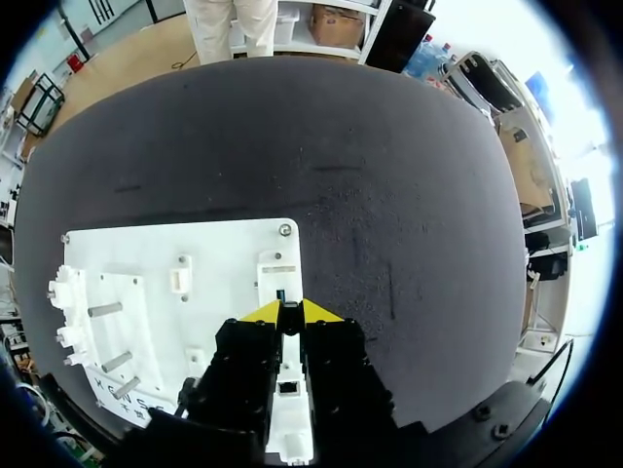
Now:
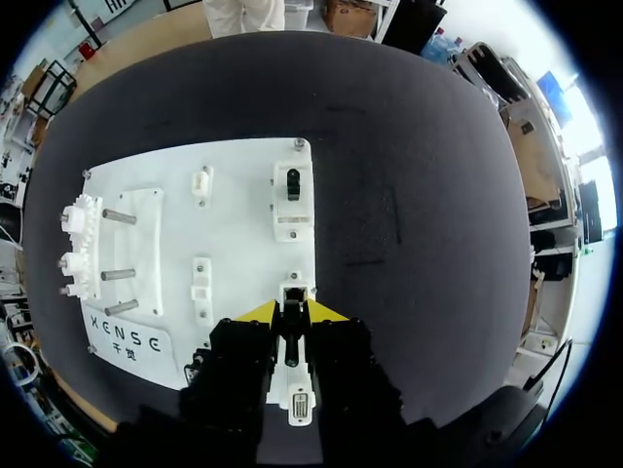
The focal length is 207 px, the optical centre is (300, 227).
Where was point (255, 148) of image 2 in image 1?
[235, 233]
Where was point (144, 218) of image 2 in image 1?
[129, 307]
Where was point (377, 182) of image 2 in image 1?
[372, 258]
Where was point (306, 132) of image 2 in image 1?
[292, 206]
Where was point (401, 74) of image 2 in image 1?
[397, 109]
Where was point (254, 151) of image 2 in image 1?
[234, 237]
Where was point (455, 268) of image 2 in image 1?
[449, 326]
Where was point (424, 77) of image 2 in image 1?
[422, 109]
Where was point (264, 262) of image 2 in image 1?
hidden
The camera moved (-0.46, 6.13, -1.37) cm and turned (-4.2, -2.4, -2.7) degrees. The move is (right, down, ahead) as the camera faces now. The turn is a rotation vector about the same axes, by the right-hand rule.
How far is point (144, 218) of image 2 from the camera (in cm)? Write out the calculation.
In image 1: (129, 307)
Lens distortion: too large to triangulate
Depth by eye ~ 15.1 cm
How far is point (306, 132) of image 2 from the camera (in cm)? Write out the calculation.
In image 1: (292, 206)
Lens distortion: too large to triangulate
Depth by eye ~ 18.7 cm
